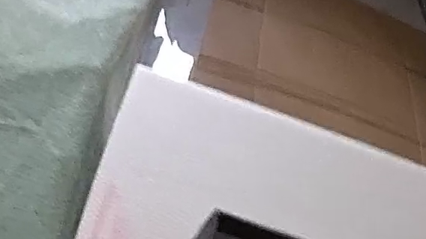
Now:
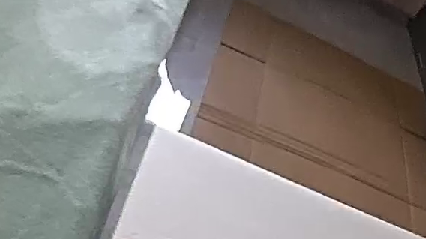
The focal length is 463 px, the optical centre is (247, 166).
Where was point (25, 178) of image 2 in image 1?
[2, 131]
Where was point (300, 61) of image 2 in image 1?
[298, 7]
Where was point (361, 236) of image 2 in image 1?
[361, 168]
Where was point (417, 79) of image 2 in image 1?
[419, 19]
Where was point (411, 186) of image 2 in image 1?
[419, 127]
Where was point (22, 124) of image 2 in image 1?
out of view
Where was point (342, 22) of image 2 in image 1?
out of view
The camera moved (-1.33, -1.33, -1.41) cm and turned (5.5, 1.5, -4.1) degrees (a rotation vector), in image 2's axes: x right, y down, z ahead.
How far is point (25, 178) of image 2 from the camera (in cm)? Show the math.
Same point in image 1: (2, 131)
Lens distortion: too large to triangulate
Depth ≈ 23.1 cm
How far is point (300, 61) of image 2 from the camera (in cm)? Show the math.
Same point in image 1: (298, 7)
Lens distortion: too large to triangulate
Depth ≈ 120.9 cm
